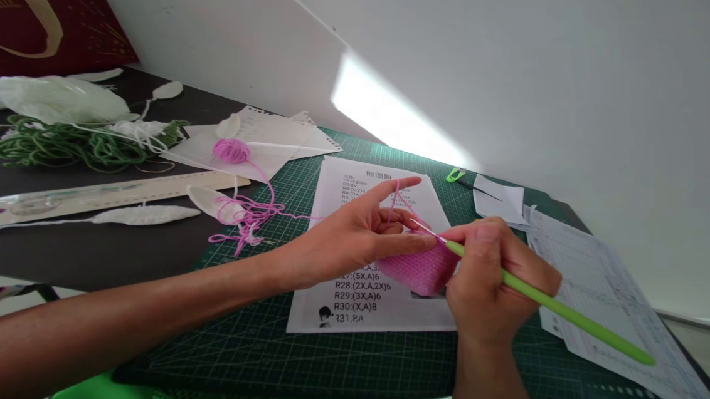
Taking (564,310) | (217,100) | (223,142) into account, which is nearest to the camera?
(564,310)

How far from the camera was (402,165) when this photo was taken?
389 mm

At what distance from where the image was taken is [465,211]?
13.82 inches

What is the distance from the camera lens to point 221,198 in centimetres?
22.1

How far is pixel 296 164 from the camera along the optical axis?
30.2 centimetres

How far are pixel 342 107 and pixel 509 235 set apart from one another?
0.389 m

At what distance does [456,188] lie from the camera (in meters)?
0.390

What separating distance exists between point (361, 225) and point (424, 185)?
26.0cm

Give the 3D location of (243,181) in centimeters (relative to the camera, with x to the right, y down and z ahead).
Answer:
(-14.2, -3.1, 24.8)

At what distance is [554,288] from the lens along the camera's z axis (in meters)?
0.122

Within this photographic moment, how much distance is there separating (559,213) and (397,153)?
0.393m

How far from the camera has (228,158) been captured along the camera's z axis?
0.246 meters

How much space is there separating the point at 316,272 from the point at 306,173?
8.41 inches

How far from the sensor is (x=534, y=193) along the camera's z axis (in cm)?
47.1

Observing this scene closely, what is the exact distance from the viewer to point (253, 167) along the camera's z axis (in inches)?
10.54

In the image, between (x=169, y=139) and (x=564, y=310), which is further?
(x=169, y=139)

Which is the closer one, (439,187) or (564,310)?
(564,310)

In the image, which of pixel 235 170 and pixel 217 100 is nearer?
pixel 235 170

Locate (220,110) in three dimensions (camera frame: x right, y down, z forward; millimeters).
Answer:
(-236, -208, 331)

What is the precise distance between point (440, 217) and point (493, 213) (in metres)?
0.114

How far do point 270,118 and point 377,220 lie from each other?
335 mm

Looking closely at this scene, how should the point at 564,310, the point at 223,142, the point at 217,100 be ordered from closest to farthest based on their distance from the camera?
the point at 564,310 → the point at 223,142 → the point at 217,100

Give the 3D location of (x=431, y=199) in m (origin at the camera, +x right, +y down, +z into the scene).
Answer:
(0.130, 0.000, 0.339)
